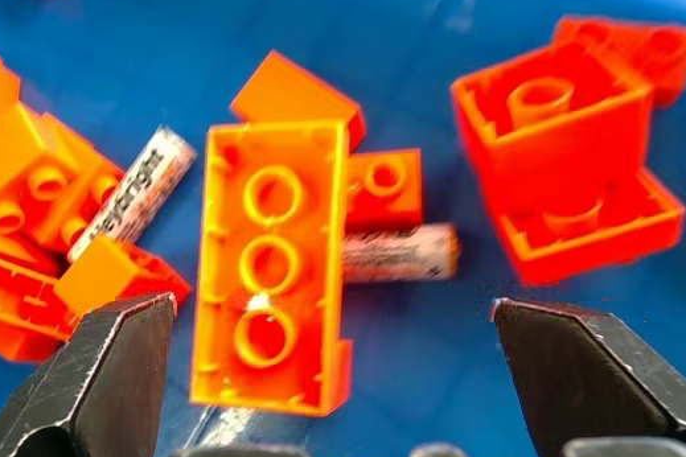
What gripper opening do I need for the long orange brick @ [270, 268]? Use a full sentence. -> The span of the long orange brick @ [270, 268] from edge to edge is 3.3 cm.
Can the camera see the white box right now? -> Nope
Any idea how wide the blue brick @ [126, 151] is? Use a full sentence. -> I can't answer that: there isn't a blue brick in the photo.
